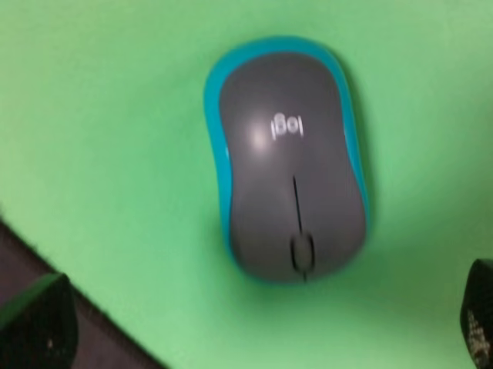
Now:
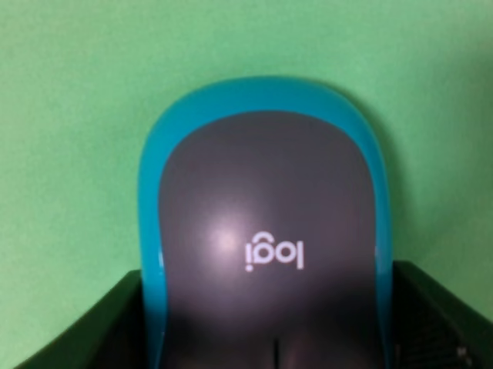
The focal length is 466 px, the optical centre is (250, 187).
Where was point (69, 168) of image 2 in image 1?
[153, 100]
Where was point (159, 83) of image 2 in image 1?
[208, 45]
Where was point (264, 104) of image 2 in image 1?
[273, 51]
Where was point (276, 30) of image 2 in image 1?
[279, 10]
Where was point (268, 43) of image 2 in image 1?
[275, 18]
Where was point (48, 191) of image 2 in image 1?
[140, 115]
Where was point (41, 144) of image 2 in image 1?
[136, 85]
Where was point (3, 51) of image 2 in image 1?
[114, 27]
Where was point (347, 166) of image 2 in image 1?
[323, 86]
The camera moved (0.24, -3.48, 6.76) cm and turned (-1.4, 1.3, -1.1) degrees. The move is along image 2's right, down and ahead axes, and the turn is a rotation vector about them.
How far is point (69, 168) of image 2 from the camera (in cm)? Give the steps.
Match in image 1: (153, 100)
Lens distortion: small
With the camera's turn undone = (153, 100) rotated by (1.4, -1.3, 1.1) degrees = (143, 86)
Parallax in y = 86 - 168 = -82 px
Pixels from centre = 86 - 187 = -101 px
Depth = (focal length · move down - pixels from centre · move ahead) / parallax = (466 · (-3.48) - (-101) · 6.76) / (-82) = (-1621.68 - (-682.76)) / (-82) = -938.92 / (-82) = 11.5 cm
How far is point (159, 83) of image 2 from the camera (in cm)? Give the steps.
Match in image 1: (208, 45)
Lens distortion: small
With the camera's turn undone = (208, 45) rotated by (1.4, -1.3, 1.1) degrees = (200, 31)
Parallax in y = 31 - 83 = -52 px
Pixels from centre = 31 - 187 = -156 px
Depth = (focal length · move down - pixels from centre · move ahead) / parallax = (466 · (-3.48) - (-156) · 6.76) / (-52) = (-1621.68 - (-1054.56)) / (-52) = -567.12 / (-52) = 10.9 cm
